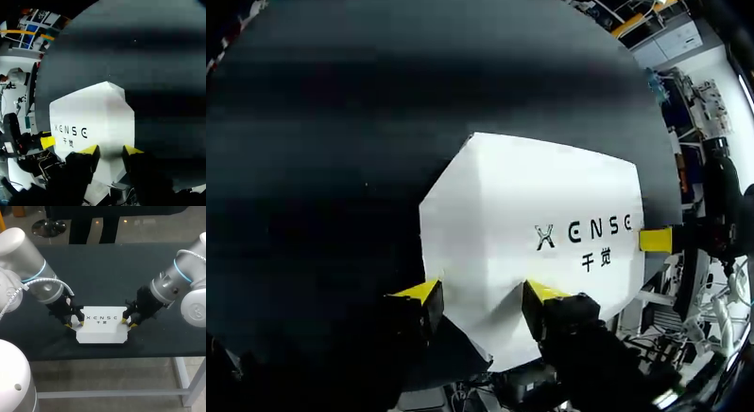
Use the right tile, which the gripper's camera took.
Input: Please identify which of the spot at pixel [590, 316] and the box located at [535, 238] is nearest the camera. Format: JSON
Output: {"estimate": "spot at pixel [590, 316]"}
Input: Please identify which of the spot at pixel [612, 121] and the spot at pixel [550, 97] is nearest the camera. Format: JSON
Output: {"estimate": "spot at pixel [550, 97]"}
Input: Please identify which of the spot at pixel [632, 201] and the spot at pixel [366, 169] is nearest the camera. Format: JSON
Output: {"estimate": "spot at pixel [366, 169]"}
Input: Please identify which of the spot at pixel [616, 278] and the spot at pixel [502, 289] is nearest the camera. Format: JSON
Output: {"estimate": "spot at pixel [502, 289]"}
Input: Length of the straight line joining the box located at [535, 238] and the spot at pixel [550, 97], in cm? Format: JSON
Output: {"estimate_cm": 17}
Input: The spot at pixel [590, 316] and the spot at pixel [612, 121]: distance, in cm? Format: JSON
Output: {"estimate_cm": 29}
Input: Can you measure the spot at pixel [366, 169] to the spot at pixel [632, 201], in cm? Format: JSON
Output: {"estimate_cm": 25}
